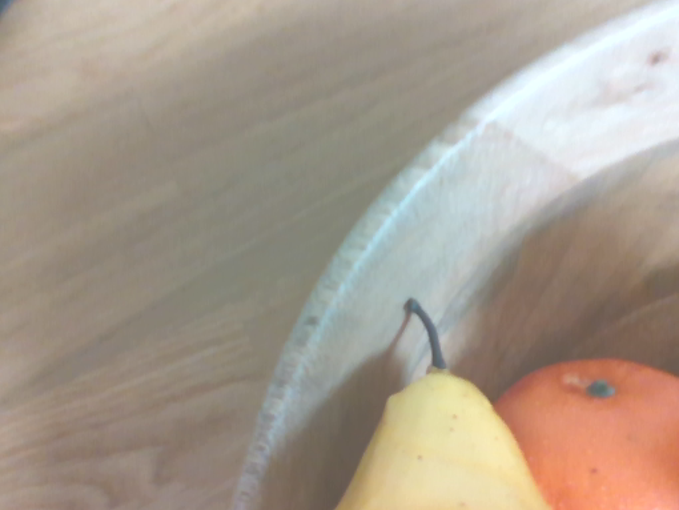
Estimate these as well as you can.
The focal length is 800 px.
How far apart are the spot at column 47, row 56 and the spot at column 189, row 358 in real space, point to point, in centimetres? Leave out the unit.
13.8
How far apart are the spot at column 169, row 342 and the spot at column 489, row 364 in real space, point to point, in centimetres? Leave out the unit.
12.7
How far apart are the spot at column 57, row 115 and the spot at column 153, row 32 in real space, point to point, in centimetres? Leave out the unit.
5.1
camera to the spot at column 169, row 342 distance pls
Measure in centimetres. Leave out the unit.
31.2
